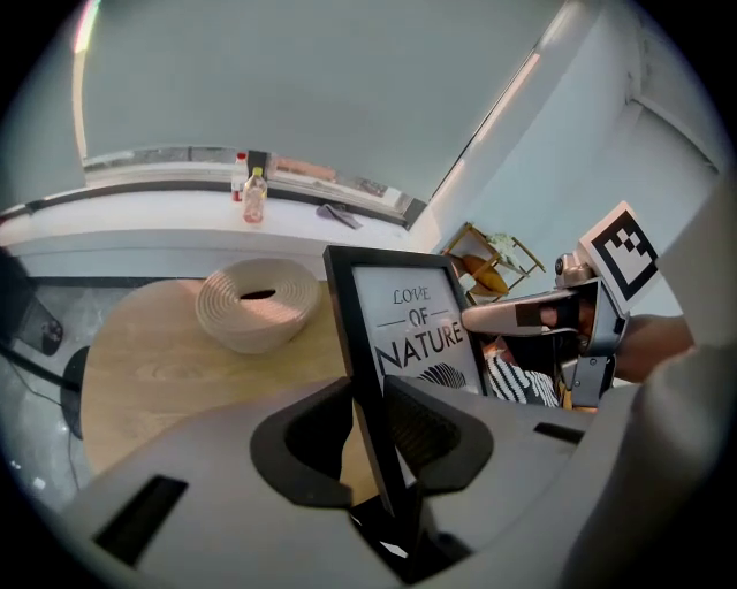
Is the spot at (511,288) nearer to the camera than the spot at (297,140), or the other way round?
the spot at (297,140)

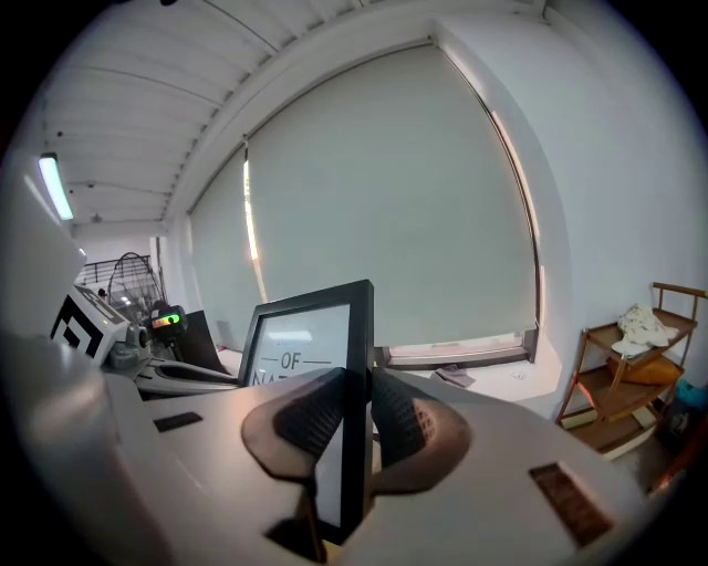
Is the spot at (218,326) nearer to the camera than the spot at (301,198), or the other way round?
the spot at (301,198)

